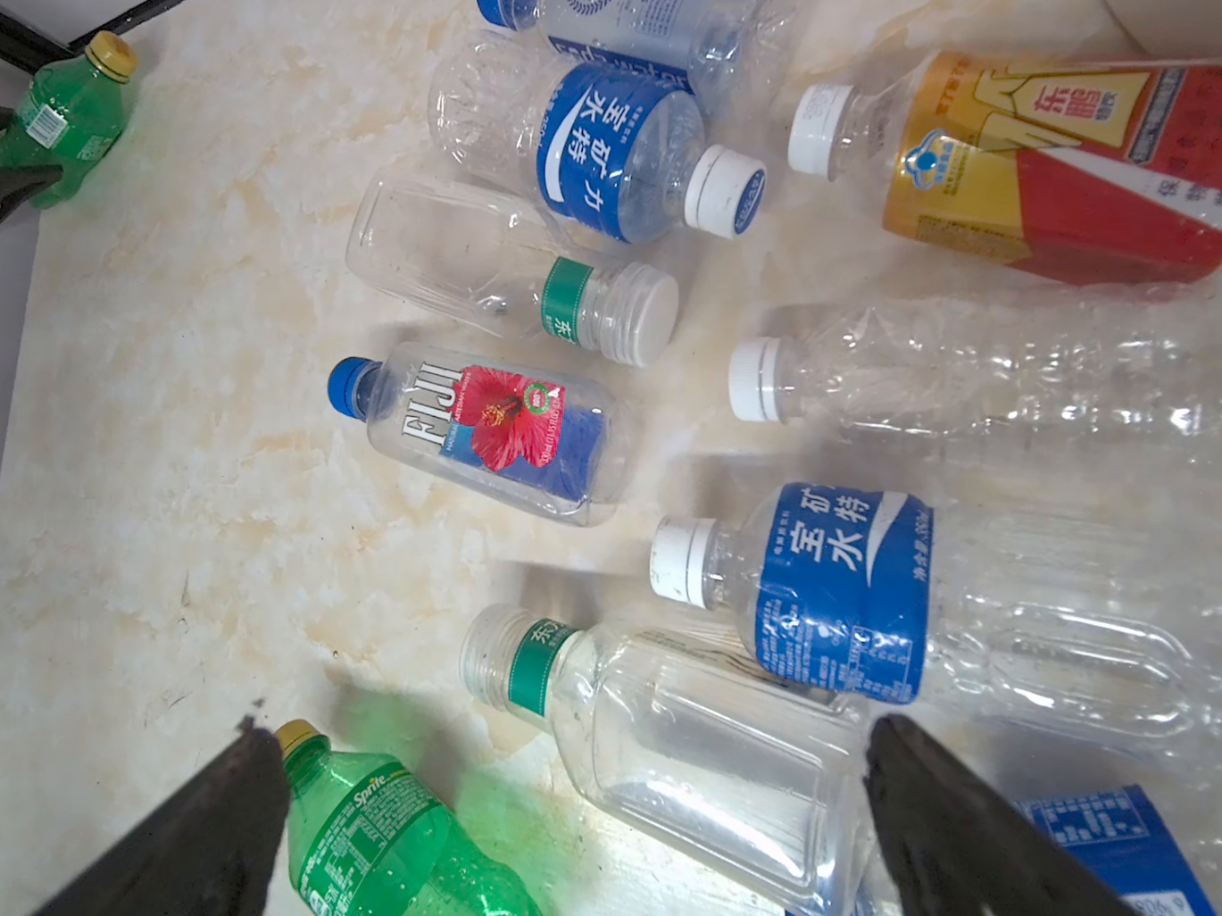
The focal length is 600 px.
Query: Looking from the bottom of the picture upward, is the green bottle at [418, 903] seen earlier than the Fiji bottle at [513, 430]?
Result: yes
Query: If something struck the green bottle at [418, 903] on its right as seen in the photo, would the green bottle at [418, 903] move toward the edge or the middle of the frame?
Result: the edge
